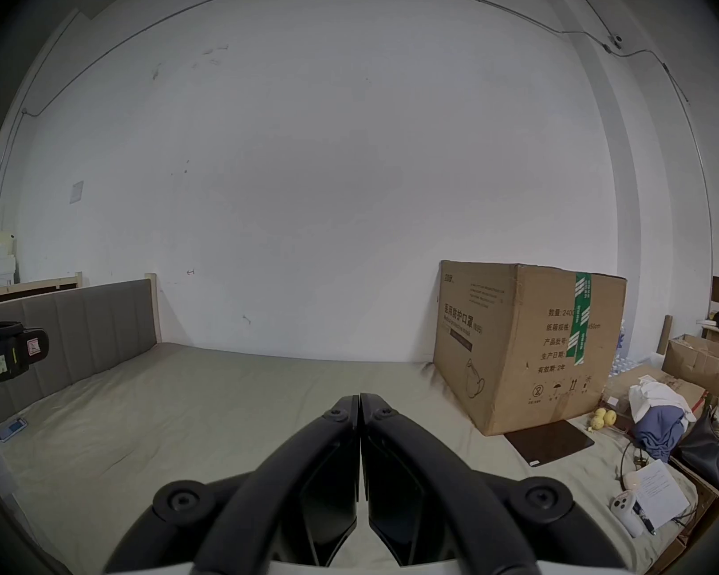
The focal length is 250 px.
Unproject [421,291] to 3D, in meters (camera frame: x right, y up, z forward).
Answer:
(0.292, -0.018, 1.167)

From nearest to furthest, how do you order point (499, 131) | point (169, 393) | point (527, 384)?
point (527, 384)
point (169, 393)
point (499, 131)

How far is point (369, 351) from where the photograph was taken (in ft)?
3.90

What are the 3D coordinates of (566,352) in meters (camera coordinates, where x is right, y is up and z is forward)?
(0.604, -0.190, 0.560)

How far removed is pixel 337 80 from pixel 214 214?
94.8 cm

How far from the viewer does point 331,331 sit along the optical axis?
3.852 feet

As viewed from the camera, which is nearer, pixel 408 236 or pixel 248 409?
pixel 248 409

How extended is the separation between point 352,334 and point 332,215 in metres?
0.56

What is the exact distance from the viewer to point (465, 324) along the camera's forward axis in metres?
0.84

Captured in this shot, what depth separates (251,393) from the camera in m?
0.79

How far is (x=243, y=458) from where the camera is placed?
473 millimetres

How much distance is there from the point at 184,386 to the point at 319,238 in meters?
0.84

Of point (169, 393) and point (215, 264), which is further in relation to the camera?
point (215, 264)

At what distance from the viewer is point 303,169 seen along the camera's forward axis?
1.09 m

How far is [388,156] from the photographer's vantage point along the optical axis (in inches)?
42.99

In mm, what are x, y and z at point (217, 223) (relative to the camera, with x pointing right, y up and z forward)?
(-706, 316, 1105)

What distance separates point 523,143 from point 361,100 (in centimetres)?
93.6

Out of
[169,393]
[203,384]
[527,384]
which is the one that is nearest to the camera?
[527,384]

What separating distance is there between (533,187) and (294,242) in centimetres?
131.6

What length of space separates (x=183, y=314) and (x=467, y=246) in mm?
1521

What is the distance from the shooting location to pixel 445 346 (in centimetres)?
103.8

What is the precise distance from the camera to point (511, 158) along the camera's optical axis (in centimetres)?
110.0

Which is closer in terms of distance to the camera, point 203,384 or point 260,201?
point 203,384
